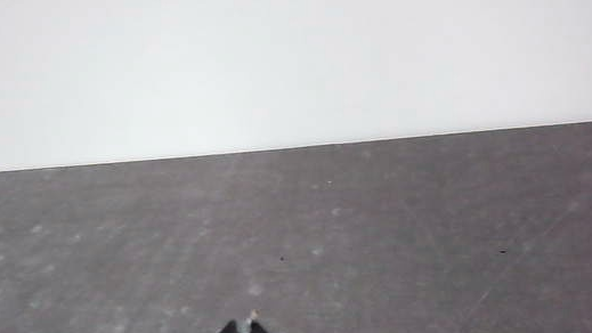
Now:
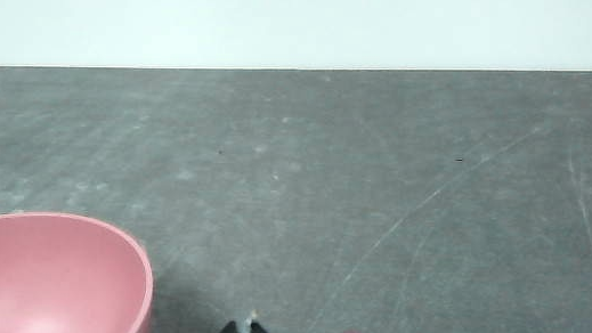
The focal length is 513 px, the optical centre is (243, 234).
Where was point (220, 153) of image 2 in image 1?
[282, 259]
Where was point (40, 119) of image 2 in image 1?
[117, 231]
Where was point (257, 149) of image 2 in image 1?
[314, 252]
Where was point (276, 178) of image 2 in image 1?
[337, 287]
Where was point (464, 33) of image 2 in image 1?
[495, 97]
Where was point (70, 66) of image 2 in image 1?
[129, 161]
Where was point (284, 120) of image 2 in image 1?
[334, 212]
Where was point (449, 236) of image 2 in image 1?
out of view
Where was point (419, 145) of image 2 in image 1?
[463, 235]
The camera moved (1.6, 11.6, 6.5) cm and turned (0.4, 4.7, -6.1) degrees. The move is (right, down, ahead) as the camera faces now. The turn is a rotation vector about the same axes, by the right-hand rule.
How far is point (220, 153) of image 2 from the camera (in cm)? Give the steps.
Same point in image 1: (282, 259)
Lens distortion: small
With the camera's turn undone = (282, 259) rotated by (-0.4, -4.7, 6.1) degrees = (237, 264)
Parallax in y = 264 - 153 = 111 px
Pixels from centre = 264 - 234 = 30 px
Depth = (focal length * move down - pixels from centre * move ahead) / parallax = (513 * 11.6 - 30 * 6.5) / 111 = (5950.8 - 195) / 111 = 5755.8 / 111 = 51.9 cm
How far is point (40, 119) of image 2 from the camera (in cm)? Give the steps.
Same point in image 1: (117, 231)
Lens distortion: small
With the camera's turn undone = (117, 231) rotated by (-0.4, -4.7, 6.1) degrees = (72, 219)
Parallax in y = 219 - 119 = 100 px
Pixels from centre = 219 - 234 = -15 px
Depth = (focal length * move down - pixels from centre * move ahead) / parallax = (513 * 11.6 - (-15) * 6.5) / 100 = (5950.8 - (-97.5)) / 100 = 6048.3 / 100 = 60.5 cm
